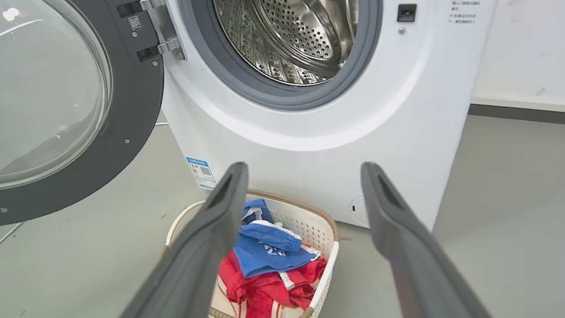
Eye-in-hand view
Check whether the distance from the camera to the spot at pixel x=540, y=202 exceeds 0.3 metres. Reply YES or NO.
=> YES.
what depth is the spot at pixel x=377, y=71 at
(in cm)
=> 42
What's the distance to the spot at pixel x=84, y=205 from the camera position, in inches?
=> 36
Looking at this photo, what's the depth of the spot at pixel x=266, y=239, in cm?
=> 53
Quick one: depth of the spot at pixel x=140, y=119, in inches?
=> 21
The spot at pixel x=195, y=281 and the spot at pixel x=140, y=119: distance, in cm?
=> 54
